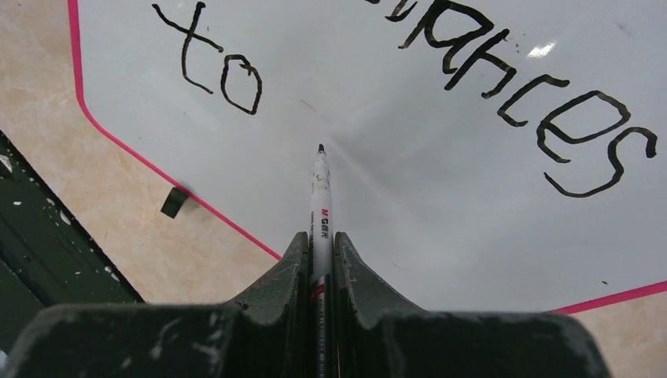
Q1. Out of the spot at [109, 131] and the spot at [606, 224], which one is the farther away?
A1. the spot at [109, 131]

Q2. How far does the spot at [264, 209] lie from the point of view of this shot?
A2. 10.1 inches

Q3. If I'm looking through this camera, how far away is the spot at [128, 264]?
A3. 12.2 inches

Q4. If I'm looking through this camera, how far away is the spot at [11, 164]?
A4. 11.4 inches

Q5. the depth at the spot at [224, 173]?
A5. 9.7 inches

Q6. The spot at [565, 146] — depth?
A6. 5.7 inches

